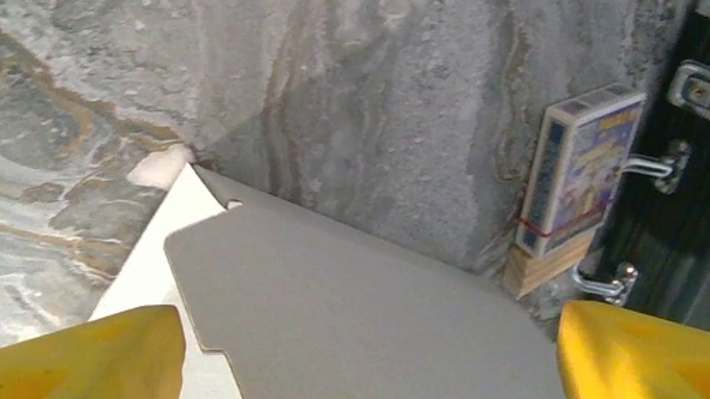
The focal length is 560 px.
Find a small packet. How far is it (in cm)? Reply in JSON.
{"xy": [580, 181], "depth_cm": 28.8}
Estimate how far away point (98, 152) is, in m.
0.155
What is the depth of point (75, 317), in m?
0.174
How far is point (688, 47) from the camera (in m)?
0.307
